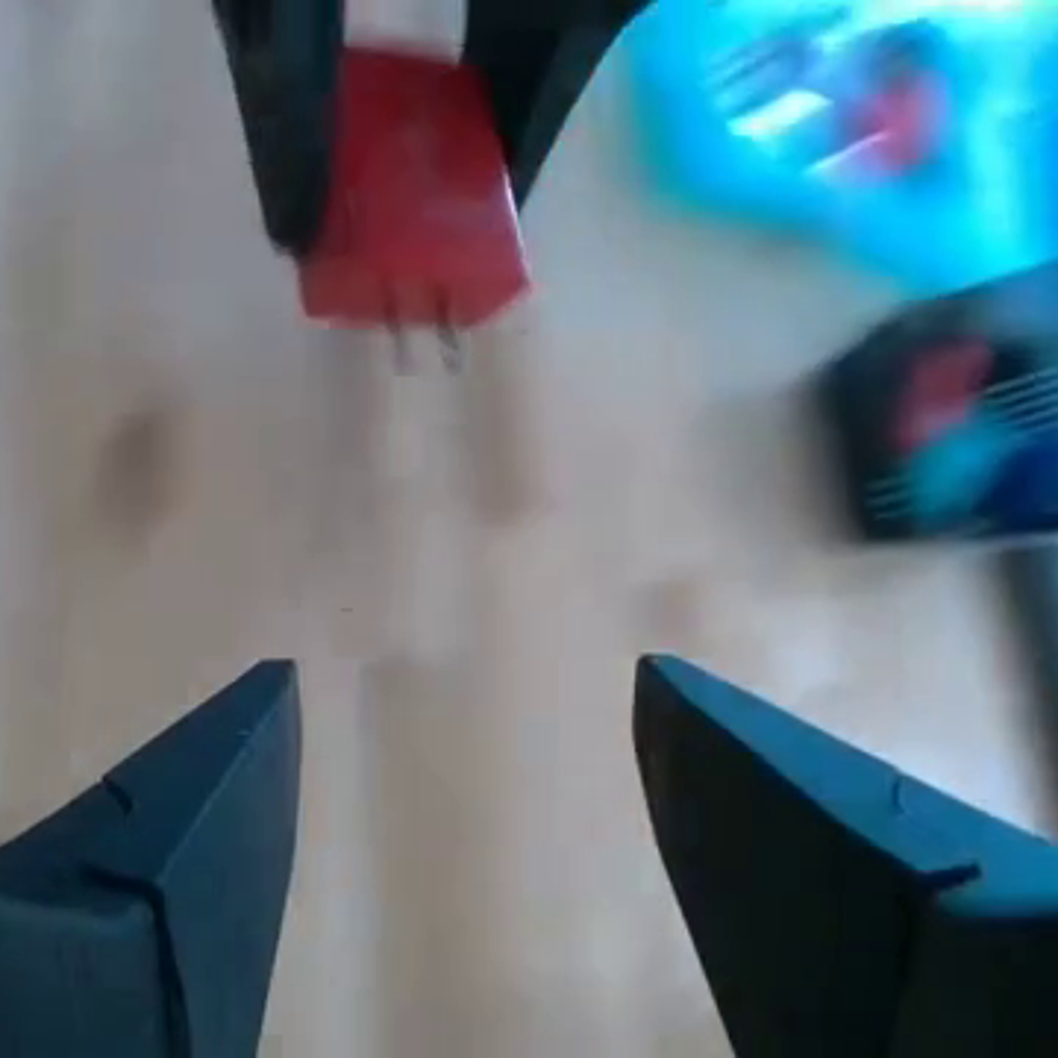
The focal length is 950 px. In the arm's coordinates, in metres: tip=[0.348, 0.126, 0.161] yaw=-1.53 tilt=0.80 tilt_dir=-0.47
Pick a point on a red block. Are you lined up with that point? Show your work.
Red block: pixel (412, 263)
Spot straight below the gripper: (143, 780)
Gap right in the picture ≈ 0.021 m
Gap up in the picture ≈ 0.096 m
Picture right, in the arm's axes = (cos(yaw), sin(yaw)) = (cos(-1.53), sin(-1.53)) = (0.041, -0.999)
Picture up, in the arm's axes = (-sin(yaw), cos(yaw)) = (0.999, 0.041)
Move = gap right × picture right + gap up × picture up = 0.021 × (0.041, -0.999) + 0.096 × (0.999, 0.041) = (0.097, -0.017) m
New position = tip + move = (0.348, 0.126) + (0.097, -0.017) = (0.445, 0.109) m
Length of the move = √(0.097² + (-0.017)²) = 0.098 m
Lined up (within 0.02 m)? 0.098 ≥ 0.02, so no
